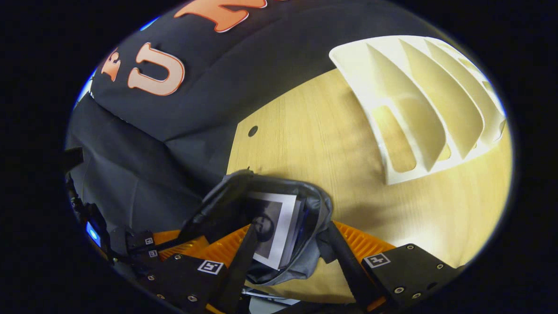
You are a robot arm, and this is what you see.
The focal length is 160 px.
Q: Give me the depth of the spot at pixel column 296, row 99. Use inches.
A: about 20.1 in
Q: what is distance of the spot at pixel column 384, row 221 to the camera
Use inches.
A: about 6.9 in
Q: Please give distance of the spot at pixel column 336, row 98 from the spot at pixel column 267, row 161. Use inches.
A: about 11.5 in
